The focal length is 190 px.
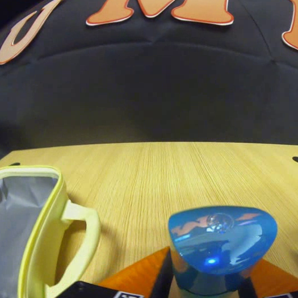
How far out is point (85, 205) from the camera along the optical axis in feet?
0.944

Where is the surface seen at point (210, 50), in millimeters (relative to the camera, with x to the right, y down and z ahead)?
(126, -284, 375)

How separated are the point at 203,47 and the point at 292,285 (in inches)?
19.57

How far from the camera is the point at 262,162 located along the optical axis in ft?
1.287

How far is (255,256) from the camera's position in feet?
0.186

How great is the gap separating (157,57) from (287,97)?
1.319ft

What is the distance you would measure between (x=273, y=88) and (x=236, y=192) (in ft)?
1.231

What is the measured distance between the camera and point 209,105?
1.486 ft

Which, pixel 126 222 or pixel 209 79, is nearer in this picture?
pixel 126 222

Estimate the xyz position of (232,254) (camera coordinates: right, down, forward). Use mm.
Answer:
(33, 51, 59)

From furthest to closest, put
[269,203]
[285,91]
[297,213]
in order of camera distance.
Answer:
[285,91]
[269,203]
[297,213]

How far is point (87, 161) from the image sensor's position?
0.459 meters

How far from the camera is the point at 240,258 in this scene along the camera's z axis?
57 millimetres

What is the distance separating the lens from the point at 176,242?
0.072 meters

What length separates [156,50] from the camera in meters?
0.387

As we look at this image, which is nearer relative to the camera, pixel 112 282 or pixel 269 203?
pixel 112 282

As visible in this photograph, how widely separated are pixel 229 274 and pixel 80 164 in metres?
0.443

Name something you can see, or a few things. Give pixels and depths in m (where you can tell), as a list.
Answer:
- small yellow suitcase (40,232)
- blue bottle (221,243): 0.064 m
